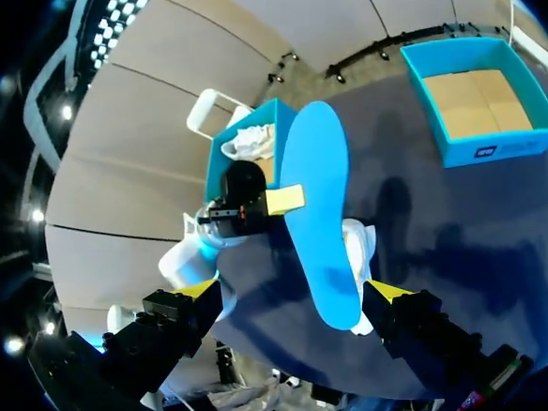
**Where along the depth axis is the surface at (134,173), counting from the camera?**
About 1.4 metres.

**distance from the surface at (280,91) to the shoe at (359,244)?**
About 2.1 metres.

**How much distance separates the camera from the blue insole at (317,196)?**
About 0.2 metres.

**Of the shoe at (359,244) and the surface at (280,91), which one is farther from the camera?**
The surface at (280,91).

**what's the gap in depth from the surface at (155,131) to the surface at (209,135)**
About 0.4 metres.

**camera to the surface at (421,195) distance pls**
About 0.4 metres.

**How far back from the lens is the surface at (184,58)?**
About 1.4 metres.

**Distance of the blue insole at (317,196) relative to the surface at (134,173)?**
About 1.8 metres.

